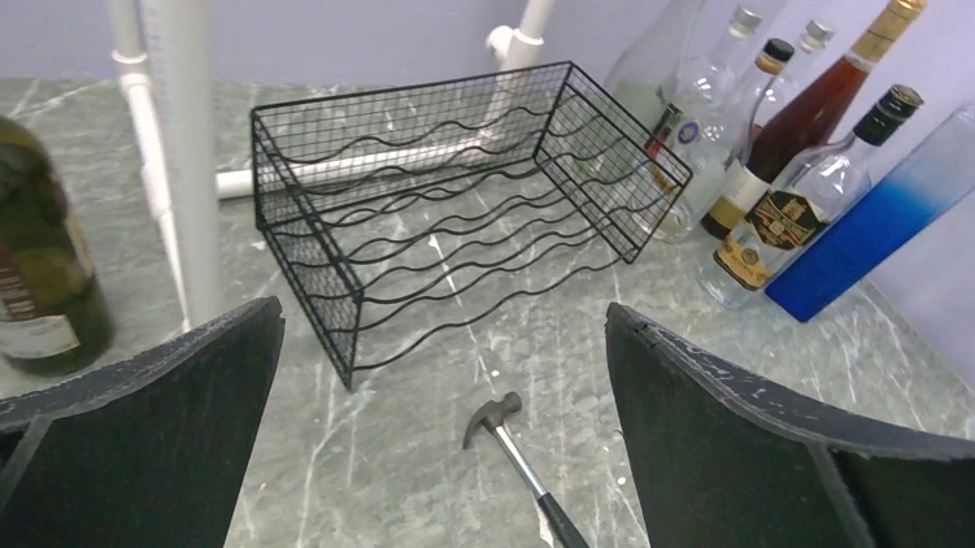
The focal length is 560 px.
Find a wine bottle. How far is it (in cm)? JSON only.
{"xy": [801, 126], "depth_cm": 62.3}
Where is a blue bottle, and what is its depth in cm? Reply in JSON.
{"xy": [958, 156], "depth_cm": 50.5}
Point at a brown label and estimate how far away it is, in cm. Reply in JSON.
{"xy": [782, 218], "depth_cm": 56.9}
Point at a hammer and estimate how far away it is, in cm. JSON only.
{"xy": [492, 413], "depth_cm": 47.6}
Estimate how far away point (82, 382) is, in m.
0.089
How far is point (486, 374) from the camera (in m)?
0.519
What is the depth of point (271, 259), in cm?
54.3
